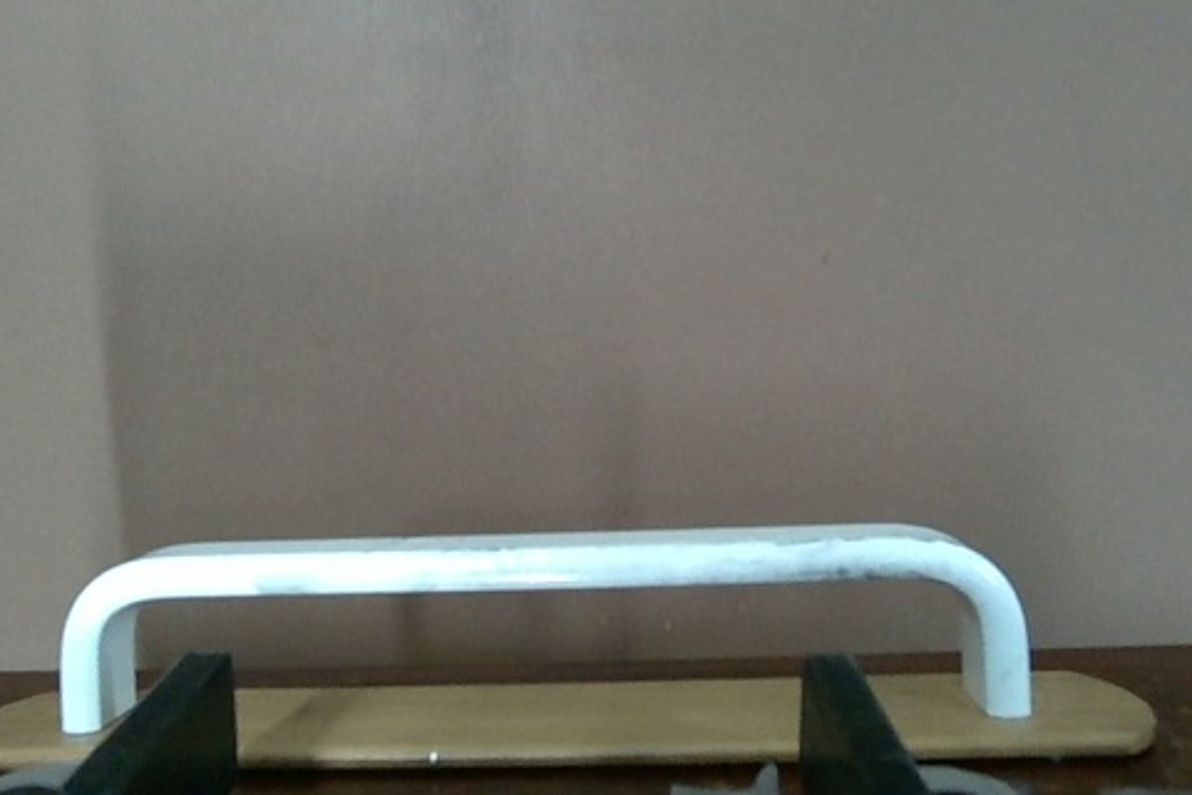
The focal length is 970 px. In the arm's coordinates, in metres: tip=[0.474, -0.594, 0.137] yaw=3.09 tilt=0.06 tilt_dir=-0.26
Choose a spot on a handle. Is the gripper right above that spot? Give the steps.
Handle: at (542, 567)
Spot straight below the gripper: (573, 505)
Error right in the image ≈ 0.003 m
Error up in the image ≈ 0.021 m (as if seen from straight overhead; perspective puts the point's pixel below the landing spot)
Image right, in the arm's axes = (cos(yaw), sin(yaw)) = (cos(3.09), sin(3.09)) = (-0.999, 0.052)
Image up, in the arm's axes = (-sin(yaw), cos(yaw)) = (-0.052, -0.999)
Move = error right × image right + error up × image up = 0.003 × (-0.999, 0.052) + 0.021 × (-0.052, -0.999) = (-0.004, -0.021) m
Target = tip + move = (0.474, -0.594) + (-0.004, -0.021) = (0.470, -0.615) m
Distance to move = √((-0.004)² + (-0.021)²) = 0.021 m
Lined up (within 0.02 m)? 0.021 ≥ 0.02, so no
